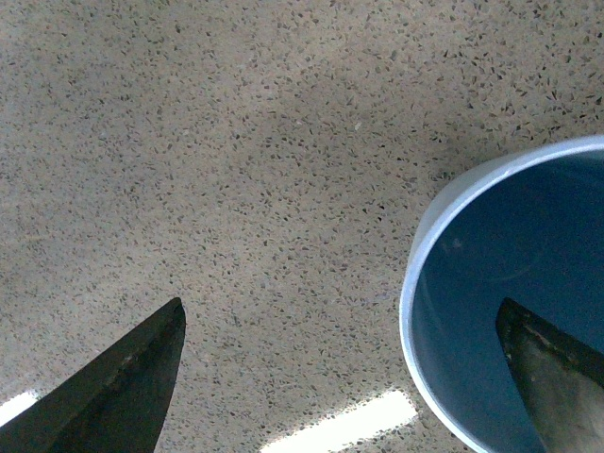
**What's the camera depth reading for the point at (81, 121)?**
23.0 centimeters.

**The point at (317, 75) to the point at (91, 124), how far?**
14.3 centimeters.

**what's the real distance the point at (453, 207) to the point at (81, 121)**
23.3 centimeters.

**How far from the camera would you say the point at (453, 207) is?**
8.4 centimeters.

